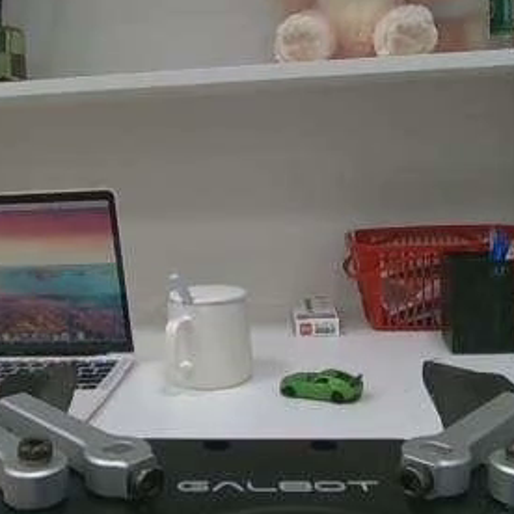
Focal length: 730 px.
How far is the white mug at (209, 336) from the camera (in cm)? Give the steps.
Physical size: about 10.8 cm
Endpoints: (209, 285), (209, 388)
Size in pixels = 388 - 285 = 103 px
Depth = focal length * physical size / size in pixels = 730 * 10.8 / 103 = 76.5 cm
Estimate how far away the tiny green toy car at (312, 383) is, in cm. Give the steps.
Physical size: about 8.1 cm
Endpoints: (282, 380), (362, 389)
Size in pixels = sqrt((362 - 282)^2 + (389 - 380)^2) = 81 px
Depth = focal length * physical size / size in pixels = 730 * 8.1 / 81 = 73.0 cm
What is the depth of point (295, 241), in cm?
112.1
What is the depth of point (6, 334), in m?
0.879
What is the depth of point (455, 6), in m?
1.050
